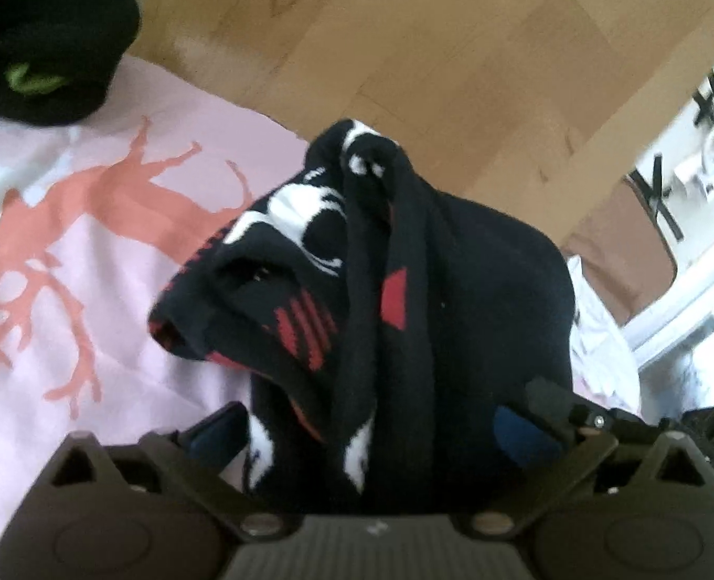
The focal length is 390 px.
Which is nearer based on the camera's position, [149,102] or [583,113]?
[149,102]

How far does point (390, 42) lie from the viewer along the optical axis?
0.376 m

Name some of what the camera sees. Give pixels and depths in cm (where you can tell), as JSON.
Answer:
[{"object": "green logo", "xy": [33, 84]}, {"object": "dark navy knitted garment", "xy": [419, 291]}, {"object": "pink sheet", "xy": [52, 322], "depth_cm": 12.4}]

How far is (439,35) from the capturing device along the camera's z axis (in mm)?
368

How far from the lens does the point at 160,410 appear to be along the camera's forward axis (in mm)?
135

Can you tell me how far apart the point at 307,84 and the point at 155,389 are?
383 mm

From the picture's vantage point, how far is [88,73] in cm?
19.1

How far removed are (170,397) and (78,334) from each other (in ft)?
0.157

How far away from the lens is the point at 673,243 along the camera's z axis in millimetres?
579

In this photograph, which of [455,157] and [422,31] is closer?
[422,31]

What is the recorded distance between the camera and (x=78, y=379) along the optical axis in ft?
0.391

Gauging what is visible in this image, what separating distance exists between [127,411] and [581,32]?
0.562 metres

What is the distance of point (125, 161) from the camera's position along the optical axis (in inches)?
8.39

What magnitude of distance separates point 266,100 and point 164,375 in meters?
0.369

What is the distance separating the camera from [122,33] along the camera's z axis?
212 millimetres

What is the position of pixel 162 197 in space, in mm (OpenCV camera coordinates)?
(-119, -58, 214)

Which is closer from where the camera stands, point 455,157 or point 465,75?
point 465,75

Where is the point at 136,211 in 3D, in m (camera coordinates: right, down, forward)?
(-0.125, -0.046, 0.194)
